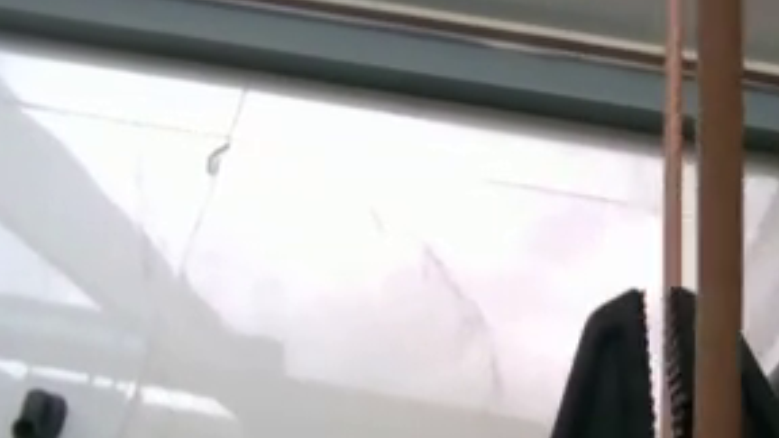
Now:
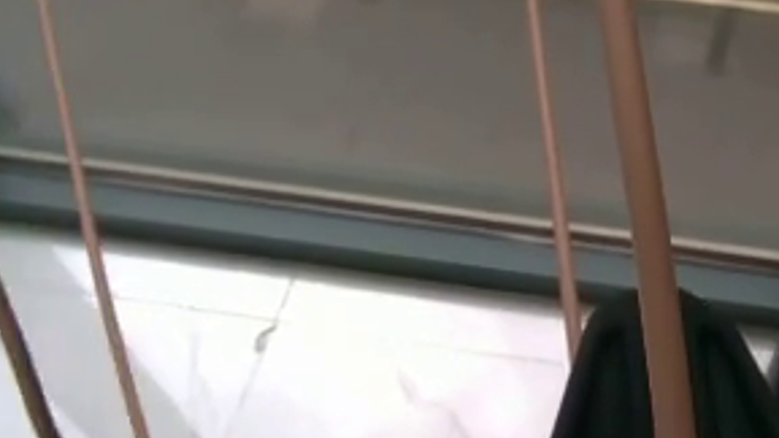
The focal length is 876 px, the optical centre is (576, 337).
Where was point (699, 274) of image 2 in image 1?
[703, 91]
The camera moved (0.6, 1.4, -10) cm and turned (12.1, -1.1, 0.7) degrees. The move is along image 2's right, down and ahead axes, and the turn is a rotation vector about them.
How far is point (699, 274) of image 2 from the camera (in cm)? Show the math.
In image 1: (703, 91)
Lens distortion: small
With the camera's turn undone = (703, 91) rotated by (-12.1, 1.1, -0.7) degrees = (714, 280)
Disparity in x = 714 − 699 = 15 px
Pixels from centre = 714 − 576 = 138 px
Depth = (focal length × move right − pixels from centre × move ahead) ÷ disparity = (876 × 0.6 − 138 × (-10)) ÷ 15 = (525.6 − (-1380)) ÷ 15 = 1905.6 ÷ 15 = 127.0 cm
